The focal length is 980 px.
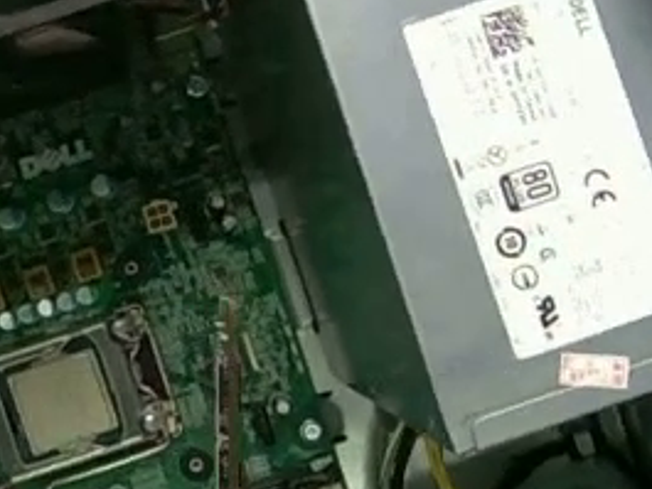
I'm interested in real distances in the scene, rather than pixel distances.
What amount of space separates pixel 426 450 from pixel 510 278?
135mm

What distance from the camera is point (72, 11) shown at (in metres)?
0.207

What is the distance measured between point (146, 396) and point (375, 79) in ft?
0.562

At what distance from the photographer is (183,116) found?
353 millimetres

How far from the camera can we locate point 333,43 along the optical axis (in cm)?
21.8

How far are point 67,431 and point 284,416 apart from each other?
0.257ft

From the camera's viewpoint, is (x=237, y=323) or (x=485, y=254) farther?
(x=237, y=323)

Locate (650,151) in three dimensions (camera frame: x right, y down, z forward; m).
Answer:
(0.071, -0.021, 0.230)

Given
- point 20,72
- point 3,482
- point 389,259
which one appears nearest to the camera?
point 389,259

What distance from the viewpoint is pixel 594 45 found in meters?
0.228

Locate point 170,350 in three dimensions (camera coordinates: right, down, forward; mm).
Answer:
(-56, 38, 349)

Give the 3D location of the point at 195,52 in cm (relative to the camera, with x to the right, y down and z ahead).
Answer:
(-4.8, -7.0, 35.4)

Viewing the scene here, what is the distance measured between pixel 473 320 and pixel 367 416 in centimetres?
15.8

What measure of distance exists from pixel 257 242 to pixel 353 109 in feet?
0.476

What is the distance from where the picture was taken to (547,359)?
0.224 metres

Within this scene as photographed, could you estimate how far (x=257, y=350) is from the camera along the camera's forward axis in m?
0.356

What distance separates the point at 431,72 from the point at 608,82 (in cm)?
4.0

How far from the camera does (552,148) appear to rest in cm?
22.6

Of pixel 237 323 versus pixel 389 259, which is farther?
pixel 237 323

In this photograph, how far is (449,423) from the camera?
220 mm

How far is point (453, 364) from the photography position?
221 millimetres

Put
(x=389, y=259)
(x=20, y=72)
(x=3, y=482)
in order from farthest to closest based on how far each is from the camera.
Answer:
(x=3, y=482) → (x=20, y=72) → (x=389, y=259)

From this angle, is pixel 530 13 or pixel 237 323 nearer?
pixel 530 13
